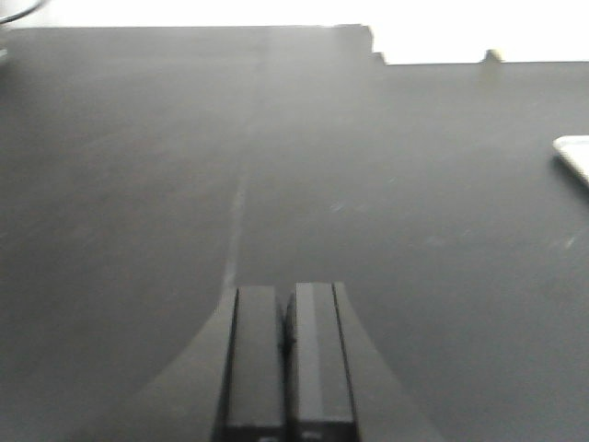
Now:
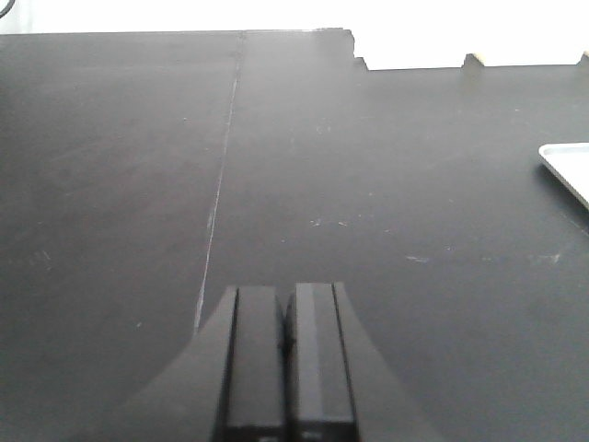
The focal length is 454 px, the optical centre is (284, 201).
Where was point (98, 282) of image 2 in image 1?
[132, 256]
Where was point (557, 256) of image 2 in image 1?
[571, 240]
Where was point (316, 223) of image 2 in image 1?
[336, 207]
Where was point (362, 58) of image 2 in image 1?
[380, 53]
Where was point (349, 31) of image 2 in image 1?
[367, 27]
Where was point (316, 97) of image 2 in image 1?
[336, 89]
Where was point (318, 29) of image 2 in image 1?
[338, 25]
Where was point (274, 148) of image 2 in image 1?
[296, 137]
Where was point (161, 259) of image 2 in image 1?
[191, 236]
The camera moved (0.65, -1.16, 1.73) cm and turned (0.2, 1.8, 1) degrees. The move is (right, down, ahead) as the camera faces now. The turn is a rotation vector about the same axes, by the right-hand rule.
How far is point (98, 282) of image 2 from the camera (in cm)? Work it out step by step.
Match in image 1: (132, 256)
Lens distortion: small
Corrected for the turn = (132, 256) rotated by (-0.2, -1.8, -1) degrees = (117, 261)
Disparity in y = 261 - 282 = -21 px
Pixels from centre = 261 - 201 = 60 px
Depth = (focal length * move down - pixels from centre * move ahead) / disparity = (454 * (-1.16) - 60 * 1.73) / (-21) = (-526.64 - 103.8) / (-21) = -630.44 / (-21) = 30.0 cm
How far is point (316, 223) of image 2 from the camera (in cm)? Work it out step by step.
Match in image 1: (336, 207)
Lens distortion: small
Corrected for the turn = (336, 207) rotated by (-0.2, -1.8, -1) degrees = (322, 208)
Disparity in y = 208 - 223 = -15 px
Pixels from centre = 208 - 201 = 7 px
Depth = (focal length * move down - pixels from centre * move ahead) / disparity = (454 * (-1.16) - 7 * 1.73) / (-15) = (-526.64 - 12.11) / (-15) = -538.75 / (-15) = 35.9 cm
